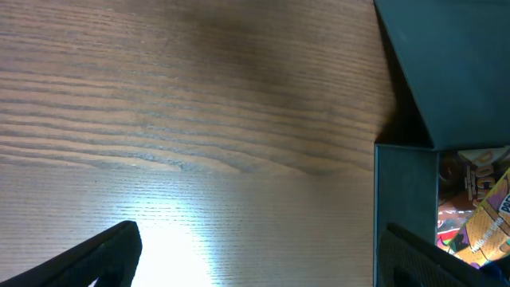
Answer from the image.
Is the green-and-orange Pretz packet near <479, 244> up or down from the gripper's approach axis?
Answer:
down
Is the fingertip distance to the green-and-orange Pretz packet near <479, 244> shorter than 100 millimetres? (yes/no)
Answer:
no
